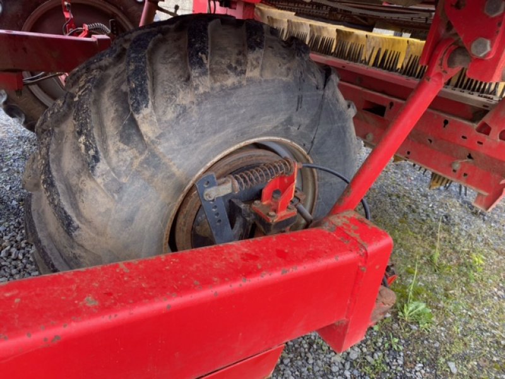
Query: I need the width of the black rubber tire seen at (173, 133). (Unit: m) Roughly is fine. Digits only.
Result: 0.6
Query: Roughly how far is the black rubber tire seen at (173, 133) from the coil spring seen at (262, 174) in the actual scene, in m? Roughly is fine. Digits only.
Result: 0.4
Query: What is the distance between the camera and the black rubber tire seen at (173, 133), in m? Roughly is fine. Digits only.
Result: 1.7
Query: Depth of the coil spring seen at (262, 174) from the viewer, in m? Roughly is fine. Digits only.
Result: 1.9
